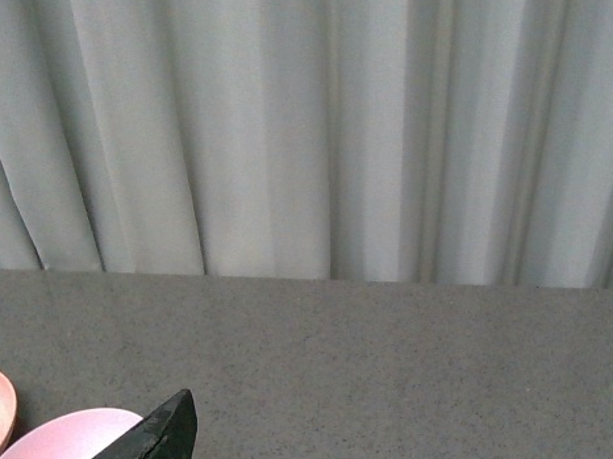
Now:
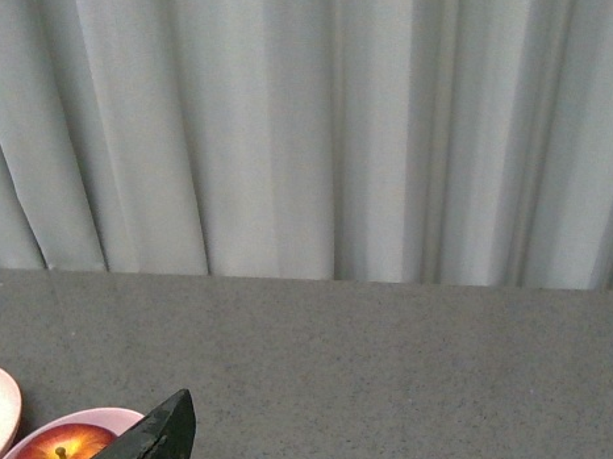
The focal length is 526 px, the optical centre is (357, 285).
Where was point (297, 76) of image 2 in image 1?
[293, 76]
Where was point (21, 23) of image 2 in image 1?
[15, 23]
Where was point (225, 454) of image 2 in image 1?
[221, 454]
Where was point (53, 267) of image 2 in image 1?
[49, 268]
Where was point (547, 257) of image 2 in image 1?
[544, 255]
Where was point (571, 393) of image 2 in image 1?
[567, 392]
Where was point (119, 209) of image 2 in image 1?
[114, 210]
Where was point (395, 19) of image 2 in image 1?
[390, 18]
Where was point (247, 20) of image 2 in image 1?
[242, 19]
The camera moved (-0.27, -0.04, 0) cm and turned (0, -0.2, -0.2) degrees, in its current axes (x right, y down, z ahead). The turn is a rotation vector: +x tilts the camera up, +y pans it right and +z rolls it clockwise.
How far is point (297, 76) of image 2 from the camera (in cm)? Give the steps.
In image 1: (293, 76)
Lens distortion: small
With the camera's turn undone = (293, 76) rotated by (0, 0.2, 0.2) degrees = (296, 76)
Shift in x = 296 - 297 = -1 px, too small to triangulate
Estimated depth ≈ 57.4 cm
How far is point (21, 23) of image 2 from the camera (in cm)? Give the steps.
In image 1: (15, 23)
Lens distortion: small
With the camera's turn undone = (15, 23) rotated by (0, 0.2, 0.2) degrees = (19, 22)
Shift in x = 19 - 21 = -2 px, too small to triangulate
Estimated depth ≈ 54.9 cm
